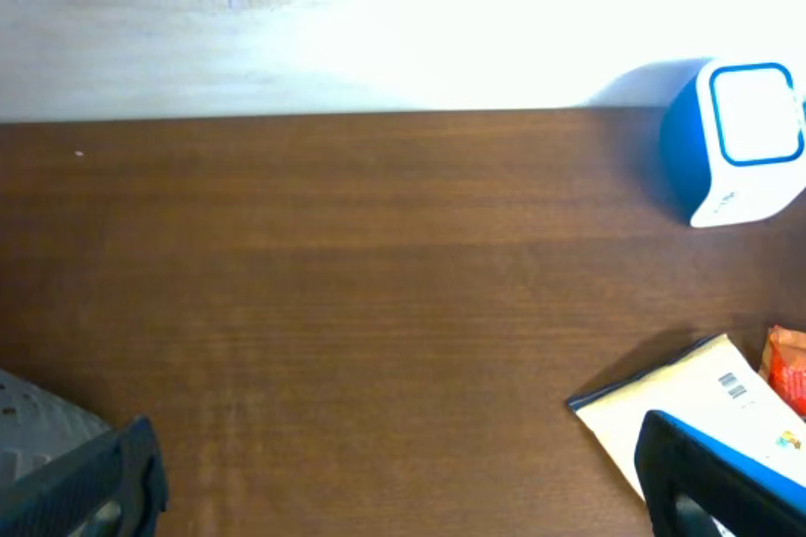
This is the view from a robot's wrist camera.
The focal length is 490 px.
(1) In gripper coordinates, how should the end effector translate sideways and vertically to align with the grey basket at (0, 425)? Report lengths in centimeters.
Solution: left 18.2 cm, down 8.7 cm
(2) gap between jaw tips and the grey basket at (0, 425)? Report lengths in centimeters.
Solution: 22.2 cm
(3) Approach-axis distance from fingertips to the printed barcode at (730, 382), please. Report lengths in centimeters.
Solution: 20.8 cm
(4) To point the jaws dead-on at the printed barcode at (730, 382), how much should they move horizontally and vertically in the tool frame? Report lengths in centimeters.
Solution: right 23.9 cm, down 15.5 cm
